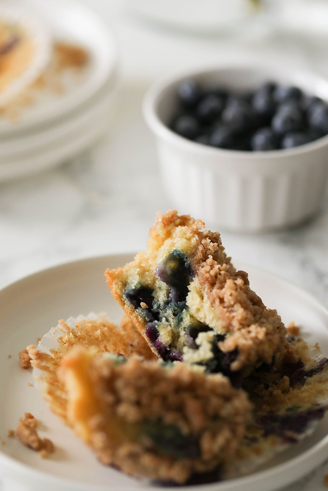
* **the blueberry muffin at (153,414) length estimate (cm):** 6.1
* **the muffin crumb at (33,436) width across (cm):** 0.9
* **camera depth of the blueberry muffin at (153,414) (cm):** 28.4
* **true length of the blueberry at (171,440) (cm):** 2.1
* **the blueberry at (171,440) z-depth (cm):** 28.6
